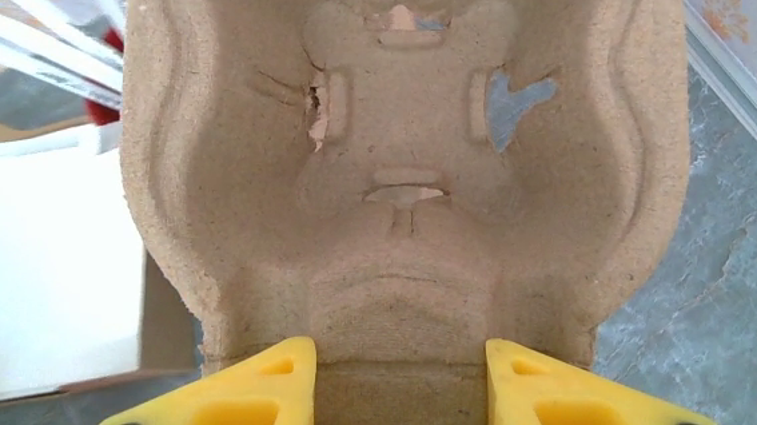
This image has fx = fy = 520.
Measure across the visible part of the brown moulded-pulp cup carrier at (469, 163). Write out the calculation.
True size ≈ 10.1 cm
Edge pixels: (122, 163), (688, 163)
Size in the image = 688 - 122 = 566 px
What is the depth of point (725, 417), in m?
0.286
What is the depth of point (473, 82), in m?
0.133
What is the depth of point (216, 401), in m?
0.070
